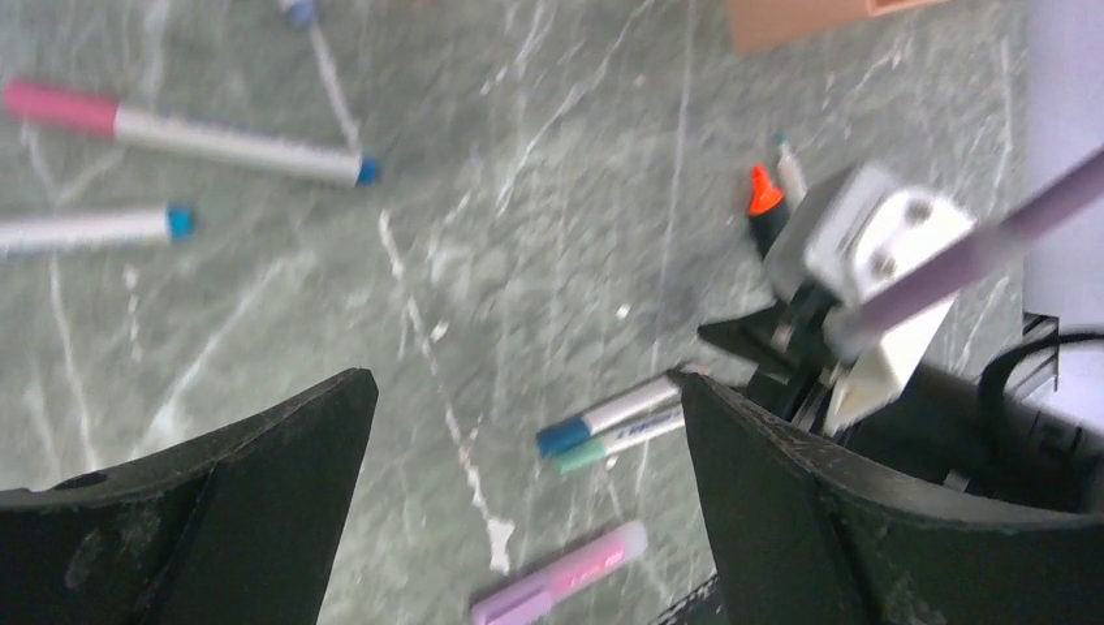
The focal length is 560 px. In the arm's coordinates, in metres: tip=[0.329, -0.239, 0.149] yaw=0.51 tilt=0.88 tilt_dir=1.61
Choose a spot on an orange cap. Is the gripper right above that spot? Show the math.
Orange cap: at (764, 192)
Going straight down, the gripper lands at: (400, 317)
Offset right in the picture ≈ 0.229 m
Offset up in the picture ≈ 0.069 m
Picture right, in the arm's axes = (cos(yaw), sin(yaw)) = (cos(0.51), sin(0.51)) = (0.873, 0.488)
Picture up, in the arm's axes = (-sin(yaw), cos(yaw)) = (-0.488, 0.873)
Move = offset right × picture right + offset up × picture up = 0.229 × (0.873, 0.488) + 0.069 × (-0.488, 0.873) = (0.166, 0.172) m
Goal = tip + move = (0.329, -0.239) + (0.166, 0.172) = (0.495, -0.067) m
Length of the move = √(0.166² + 0.172²) = 0.239 m
Lined up (within 0.02 m)? 0.239 ≥ 0.02, so no
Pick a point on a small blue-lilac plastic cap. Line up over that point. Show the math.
Small blue-lilac plastic cap: at (569, 432)
Going straight down, the gripper lands at: (400, 317)
Offset right in the picture ≈ 0.094 m
Offset up in the picture ≈ -0.072 m
Picture right, in the arm's axes = (cos(yaw), sin(yaw)) = (cos(0.51), sin(0.51)) = (0.873, 0.488)
Picture up, in the arm's axes = (-sin(yaw), cos(yaw)) = (-0.488, 0.873)
Move = offset right × picture right + offset up × picture up = 0.094 × (0.873, 0.488) + (-0.072) × (-0.488, 0.873) = (0.117, -0.017) m
Goal = tip + move = (0.329, -0.239) + (0.117, -0.017) = (0.446, -0.256) m
Length of the move = √(0.117² + (-0.017)²) = 0.118 m
Already lined up (within 0.02 m)? 0.118 ≥ 0.02, so no
